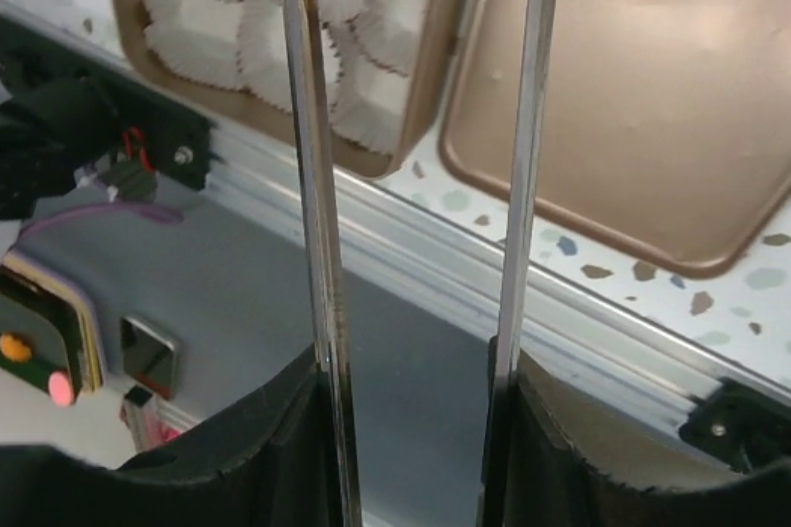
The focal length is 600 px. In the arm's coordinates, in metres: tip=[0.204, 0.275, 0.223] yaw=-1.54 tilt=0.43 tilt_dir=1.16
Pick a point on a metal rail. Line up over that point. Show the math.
Metal rail: at (562, 328)
Going straight down, the gripper lands at: (584, 61)
Offset right in the image ≈ 0.015 m, after correcting for the viewing angle (in raw pixels, the point is left of the landing spot)
Offset up in the image ≈ -0.194 m
Image right, in the arm's axes = (cos(yaw), sin(yaw)) = (cos(-1.54), sin(-1.54)) = (0.031, -1.000)
Image up, in the arm's axes = (-sin(yaw), cos(yaw)) = (1.000, 0.031)
Move = offset right · image right + offset up · image up = 0.015 · (0.031, -1.000) + (-0.194) · (1.000, 0.031) = (-0.194, -0.021) m
Target = tip + move = (0.204, 0.275) + (-0.194, -0.021) = (0.010, 0.254) m
Distance to move = √((-0.194)² + (-0.021)²) = 0.195 m
Already lined up (within 0.02 m)? 0.195 ≥ 0.02, so no
